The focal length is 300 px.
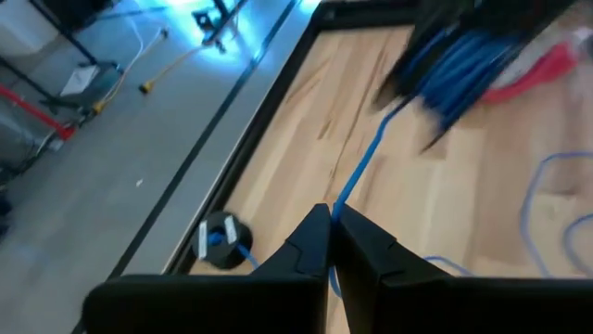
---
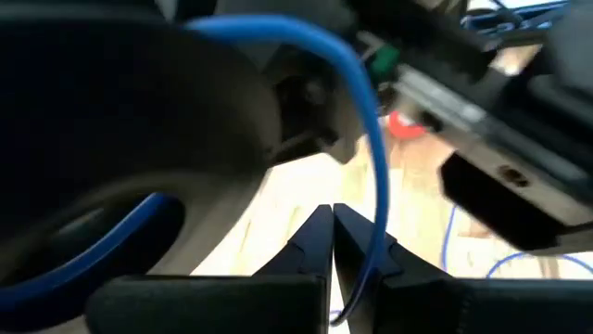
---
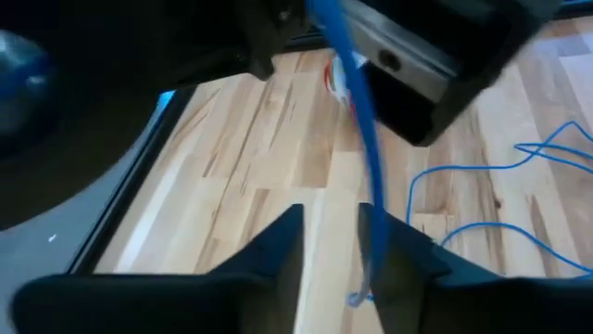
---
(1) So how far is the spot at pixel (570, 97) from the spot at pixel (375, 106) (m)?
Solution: Approx. 0.36 metres
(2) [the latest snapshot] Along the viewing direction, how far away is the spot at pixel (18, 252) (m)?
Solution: Approx. 1.58 metres
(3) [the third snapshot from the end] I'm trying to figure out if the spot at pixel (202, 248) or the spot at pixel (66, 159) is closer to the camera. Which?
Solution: The spot at pixel (202, 248)
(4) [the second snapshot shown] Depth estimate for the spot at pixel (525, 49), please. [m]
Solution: Approx. 0.41 metres
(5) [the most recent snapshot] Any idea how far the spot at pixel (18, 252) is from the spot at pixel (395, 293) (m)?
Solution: Approx. 2.17 metres
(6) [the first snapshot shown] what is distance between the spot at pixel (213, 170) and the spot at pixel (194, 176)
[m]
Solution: Approx. 0.12 metres
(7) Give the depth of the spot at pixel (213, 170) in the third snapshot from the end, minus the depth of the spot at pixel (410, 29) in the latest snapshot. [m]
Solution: 1.61 metres
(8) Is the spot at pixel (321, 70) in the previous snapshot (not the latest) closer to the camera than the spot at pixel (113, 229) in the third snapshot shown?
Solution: Yep
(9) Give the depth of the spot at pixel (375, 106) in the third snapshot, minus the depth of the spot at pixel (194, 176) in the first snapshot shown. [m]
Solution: -1.60 metres
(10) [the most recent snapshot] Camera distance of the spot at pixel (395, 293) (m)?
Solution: Approx. 0.07 metres
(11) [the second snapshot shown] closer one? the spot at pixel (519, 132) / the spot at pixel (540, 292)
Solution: The spot at pixel (540, 292)
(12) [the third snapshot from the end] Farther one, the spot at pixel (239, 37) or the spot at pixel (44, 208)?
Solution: The spot at pixel (239, 37)
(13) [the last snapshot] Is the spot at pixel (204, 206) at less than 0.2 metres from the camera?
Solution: Nope
